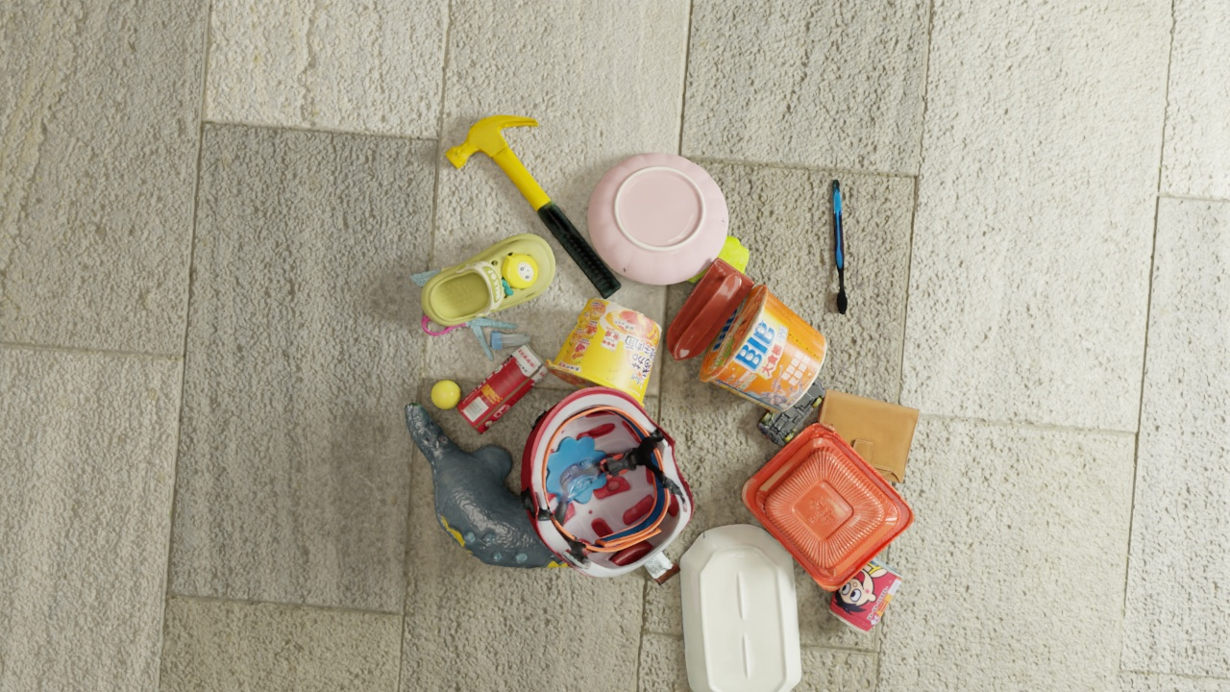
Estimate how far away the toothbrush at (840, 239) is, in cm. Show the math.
Opposite edges: (836, 180), (842, 314)
Physical size across the view ≈ 18.7 cm
Size in pixels = sqrt((842 - 836)^2 + (314 - 180)^2) = 134 px
Focal length ≈ 880 px
Depth = focal length * physical size / size in pixels = 880 * 18.7 / 134 = 122.8 cm
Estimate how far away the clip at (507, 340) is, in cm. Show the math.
Opposite edges: (489, 340), (529, 342)
Physical size across the view ≈ 5.5 cm
Size in pixels = sqrt((529 - 489)^2 + (342 - 340)^2) = 40 px
Depth = focal length * physical size / size in pixels = 880 * 5.5 / 40 = 121.0 cm
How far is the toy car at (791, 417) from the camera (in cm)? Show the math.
Opposite edges: (764, 435), (821, 383)
Physical size across the view ≈ 10.6 cm
Size in pixels = sqrt((821 - 764)^2 + (435 - 383)^2) = 77 px
Depth = focal length * physical size / size in pixels = 880 * 10.6 / 77 = 121.1 cm
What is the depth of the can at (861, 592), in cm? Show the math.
Opposite edges: (885, 565), (848, 625)
Physical size across the view ≈ 9.6 cm
Size in pixels = sqrt((885 - 848)^2 + (625 - 565)^2) = 70 px
Depth = focal length * physical size / size in pixels = 880 * 9.6 / 70 = 120.7 cm
